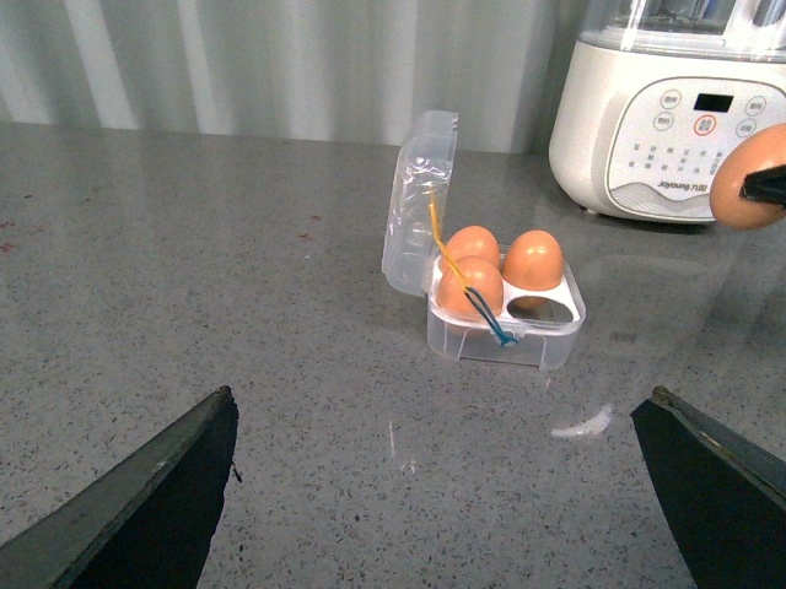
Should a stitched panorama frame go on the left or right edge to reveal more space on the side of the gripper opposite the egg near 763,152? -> left
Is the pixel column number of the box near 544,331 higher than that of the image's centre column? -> yes
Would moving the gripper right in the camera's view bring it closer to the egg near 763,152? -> yes
